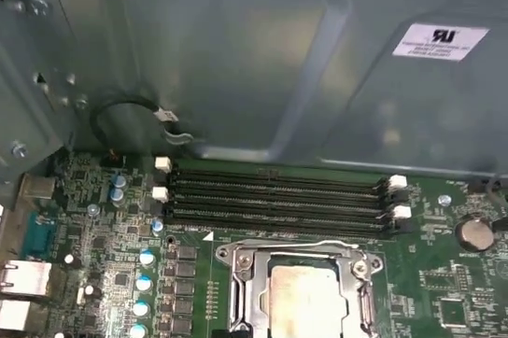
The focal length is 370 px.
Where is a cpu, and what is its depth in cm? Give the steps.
Pixel: (303, 302)
Endpoints: (267, 304), (346, 307)
Size in pixels = sqrt((346 - 267)^2 + (307 - 304)^2) = 79 px
Real size ≈ 4.5 cm
Depth = focal length * real size / size in pixels = 370 * 4.5 / 79 = 21.1 cm
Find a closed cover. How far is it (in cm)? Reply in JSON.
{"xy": [365, 303], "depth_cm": 21.2}
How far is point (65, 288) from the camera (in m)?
0.212
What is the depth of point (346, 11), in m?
0.138
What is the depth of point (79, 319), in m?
0.207
